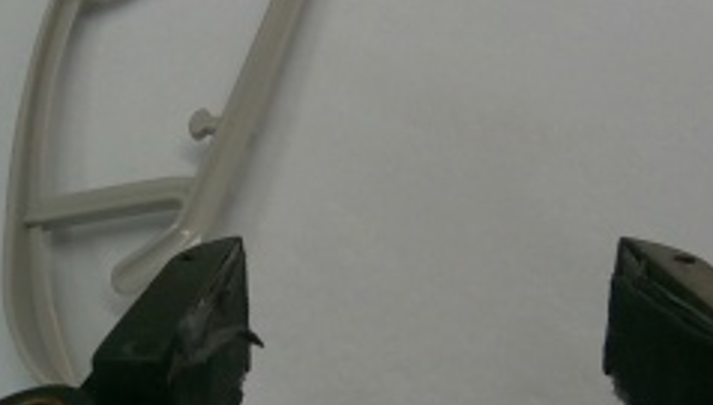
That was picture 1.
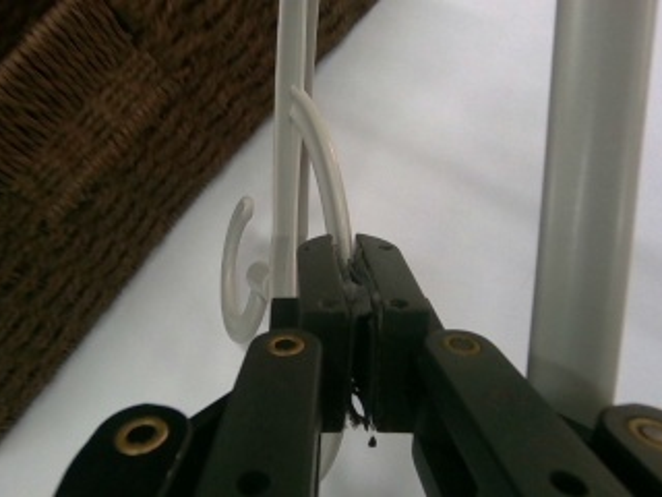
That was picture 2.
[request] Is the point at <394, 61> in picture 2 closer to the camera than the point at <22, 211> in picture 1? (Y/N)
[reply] N.
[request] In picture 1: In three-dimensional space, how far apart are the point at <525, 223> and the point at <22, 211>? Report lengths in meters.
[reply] 0.156 meters.
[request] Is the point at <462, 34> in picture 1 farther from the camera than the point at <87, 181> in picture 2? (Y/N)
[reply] Y.
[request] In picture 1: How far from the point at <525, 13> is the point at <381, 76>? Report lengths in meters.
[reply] 0.060 meters.
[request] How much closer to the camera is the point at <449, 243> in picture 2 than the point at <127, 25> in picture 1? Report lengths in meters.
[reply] 0.051 meters.
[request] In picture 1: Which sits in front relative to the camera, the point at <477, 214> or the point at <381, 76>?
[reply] The point at <477, 214>.
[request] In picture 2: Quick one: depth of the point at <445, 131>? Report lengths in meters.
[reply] 0.224 meters.
